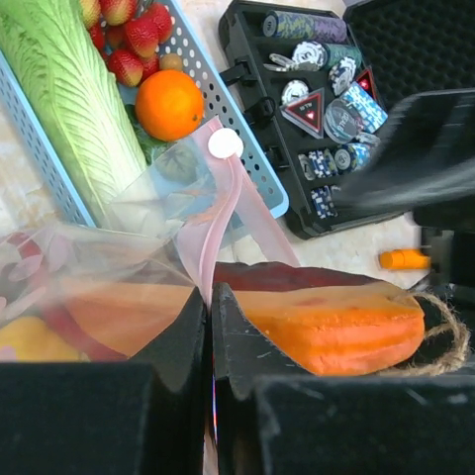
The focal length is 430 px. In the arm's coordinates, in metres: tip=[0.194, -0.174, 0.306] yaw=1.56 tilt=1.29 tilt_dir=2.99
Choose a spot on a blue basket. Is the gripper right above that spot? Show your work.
Blue basket: pixel (183, 45)
Going straight down, the gripper lands at: (73, 365)
Offset right in the picture: about 0.065 m
Offset up in the picture: about 0.347 m
Picture right, in the arm's axes = (cos(yaw), sin(yaw)) = (cos(1.56), sin(1.56)) = (0.011, 1.000)
Picture up, in the arm's axes = (-sin(yaw), cos(yaw)) = (-1.000, 0.011)
Move = offset right * picture right + offset up * picture up = 0.065 * (0.011, 1.000) + 0.347 * (-1.000, 0.011) = (-0.346, 0.069) m
Goal = tip + move = (0.194, -0.174) + (-0.346, 0.069) = (-0.152, -0.105) m
Distance to move = sqrt((-0.346)^2 + 0.069^2) = 0.353 m
Lined up (within 0.02 m)? 0.353 >= 0.02, so no
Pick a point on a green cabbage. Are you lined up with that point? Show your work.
Green cabbage: pixel (35, 27)
Going straight down, the gripper lands at: (73, 365)
Offset right in the picture: about -0.083 m
Offset up in the picture: about 0.243 m
Picture right, in the arm's axes = (cos(yaw), sin(yaw)) = (cos(1.56), sin(1.56)) = (0.011, 1.000)
Picture up, in the arm's axes = (-sin(yaw), cos(yaw)) = (-1.000, 0.011)
Move = offset right * picture right + offset up * picture up = -0.083 * (0.011, 1.000) + 0.243 * (-1.000, 0.011) = (-0.244, -0.080) m
Goal = tip + move = (0.194, -0.174) + (-0.244, -0.080) = (-0.050, -0.254) m
Distance to move = sqrt((-0.244)^2 + (-0.080)^2) = 0.257 m
Lined up (within 0.02 m)? 0.257 >= 0.02, so no
